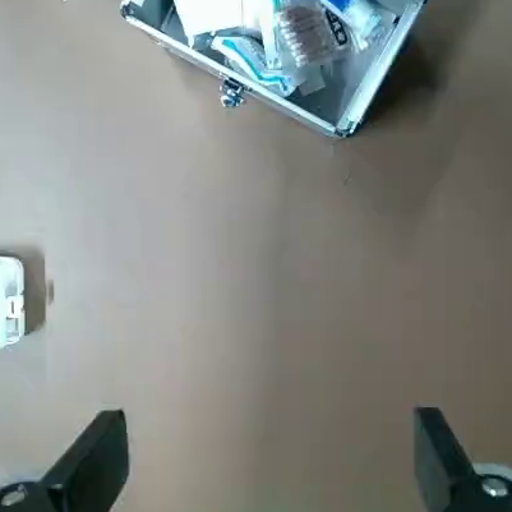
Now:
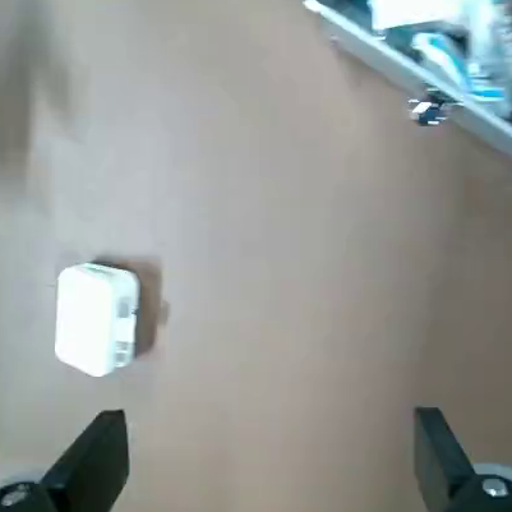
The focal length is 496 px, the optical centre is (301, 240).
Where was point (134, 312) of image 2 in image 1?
[22, 293]
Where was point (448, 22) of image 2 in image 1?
[247, 27]
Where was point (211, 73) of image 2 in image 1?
[66, 80]
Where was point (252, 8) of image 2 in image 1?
[95, 24]
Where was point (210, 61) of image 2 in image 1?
[64, 70]
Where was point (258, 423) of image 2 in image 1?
[144, 375]
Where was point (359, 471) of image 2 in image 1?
[235, 403]
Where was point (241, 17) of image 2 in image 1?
[87, 31]
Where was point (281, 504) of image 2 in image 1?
[174, 444]
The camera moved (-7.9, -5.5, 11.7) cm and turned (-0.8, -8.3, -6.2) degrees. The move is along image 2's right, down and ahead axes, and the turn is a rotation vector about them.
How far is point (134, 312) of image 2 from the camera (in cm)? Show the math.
Same point in image 1: (22, 293)
Lens distortion: small
With the camera's turn undone = (22, 293) rotated by (0.8, 8.3, 6.2) degrees = (107, 258)
Shift in y = 258 - 312 = -54 px
Pixels from centre = 258 - 240 = 18 px
Depth = (focal length * move down - pixels from centre * move ahead) / shift = (496 * (-5.5) - 18 * 11.7) / (-54) = (-2728 - 210.6) / (-54) = -2938.6 / (-54) = 54.4 cm
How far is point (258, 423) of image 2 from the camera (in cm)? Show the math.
Same point in image 1: (144, 375)
Lens distortion: small
With the camera's turn undone = (144, 375) rotated by (0.8, 8.3, 6.2) degrees = (208, 350)
Shift in y = 350 - 423 = -73 px
Pixels from centre = 350 - 240 = 110 px
Depth = (focal length * move down - pixels from centre * move ahead) / shift = (496 * (-5.5) - 110 * 11.7) / (-73) = (-2728 - 1287) / (-73) = -4015 / (-73) = 55.0 cm
